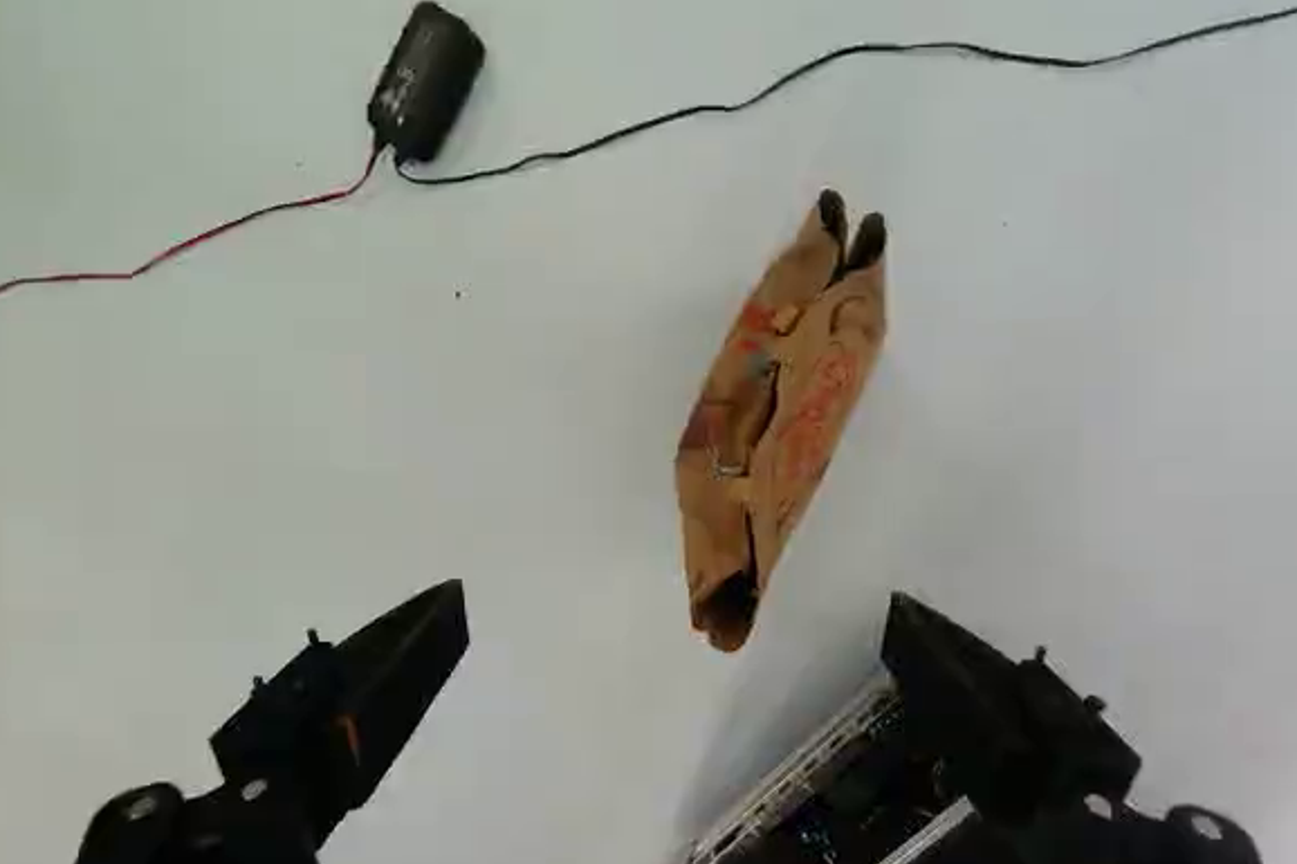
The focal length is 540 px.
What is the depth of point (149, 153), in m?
0.816
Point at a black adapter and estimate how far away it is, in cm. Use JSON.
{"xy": [431, 70], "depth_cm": 69.3}
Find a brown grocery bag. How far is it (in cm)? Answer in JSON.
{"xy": [804, 339], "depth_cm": 44.4}
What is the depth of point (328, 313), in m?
0.819
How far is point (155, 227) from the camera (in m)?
0.832
